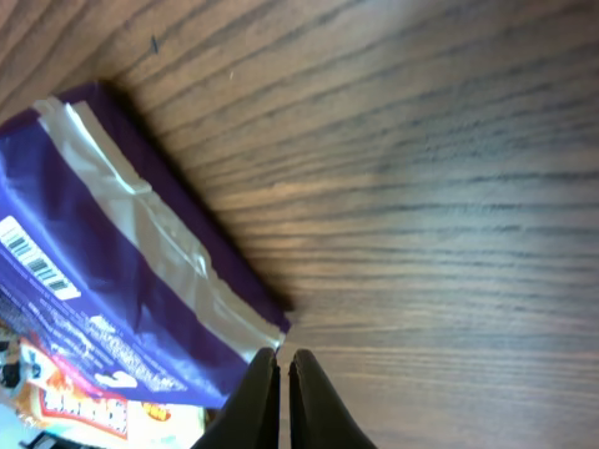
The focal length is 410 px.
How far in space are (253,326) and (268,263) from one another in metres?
0.03

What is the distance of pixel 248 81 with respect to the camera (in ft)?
0.40

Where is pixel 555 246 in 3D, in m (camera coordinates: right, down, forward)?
(0.073, 0.006, 0.117)

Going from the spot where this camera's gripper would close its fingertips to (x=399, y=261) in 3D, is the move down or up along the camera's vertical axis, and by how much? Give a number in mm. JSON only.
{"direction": "up", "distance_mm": 22}

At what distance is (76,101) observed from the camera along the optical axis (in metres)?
0.13

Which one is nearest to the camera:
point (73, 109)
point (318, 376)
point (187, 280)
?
point (318, 376)

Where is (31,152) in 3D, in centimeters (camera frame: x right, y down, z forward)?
(-8.4, -2.2, 12.2)

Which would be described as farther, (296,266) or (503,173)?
(296,266)

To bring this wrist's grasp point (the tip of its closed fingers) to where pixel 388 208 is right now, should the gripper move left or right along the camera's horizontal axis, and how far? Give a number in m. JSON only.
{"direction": "right", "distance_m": 0.033}

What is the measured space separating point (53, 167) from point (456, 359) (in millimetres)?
164

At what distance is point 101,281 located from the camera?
0.445 ft

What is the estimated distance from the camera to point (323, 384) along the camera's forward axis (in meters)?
0.07

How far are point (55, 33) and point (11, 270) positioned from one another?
0.294 feet

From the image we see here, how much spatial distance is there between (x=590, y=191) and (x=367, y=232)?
63 mm

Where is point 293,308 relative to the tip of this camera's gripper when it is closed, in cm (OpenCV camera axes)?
(0.2, 0.4, 9.2)

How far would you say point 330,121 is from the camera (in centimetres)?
11.9

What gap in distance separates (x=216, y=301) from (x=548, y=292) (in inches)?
4.42

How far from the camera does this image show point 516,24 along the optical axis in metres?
0.09

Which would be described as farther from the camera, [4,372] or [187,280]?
[4,372]

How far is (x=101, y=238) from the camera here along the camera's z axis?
0.440ft

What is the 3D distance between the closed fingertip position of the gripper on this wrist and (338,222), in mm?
62

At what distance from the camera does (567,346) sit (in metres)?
0.14

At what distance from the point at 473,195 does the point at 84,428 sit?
367mm

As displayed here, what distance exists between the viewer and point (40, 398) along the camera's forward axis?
32.5 cm

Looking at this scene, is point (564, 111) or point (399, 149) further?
point (399, 149)

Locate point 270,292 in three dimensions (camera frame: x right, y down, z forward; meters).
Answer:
(-0.013, 0.031, 0.184)

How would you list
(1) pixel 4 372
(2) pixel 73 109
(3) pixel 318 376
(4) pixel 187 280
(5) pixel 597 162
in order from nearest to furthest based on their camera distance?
(3) pixel 318 376, (5) pixel 597 162, (2) pixel 73 109, (4) pixel 187 280, (1) pixel 4 372
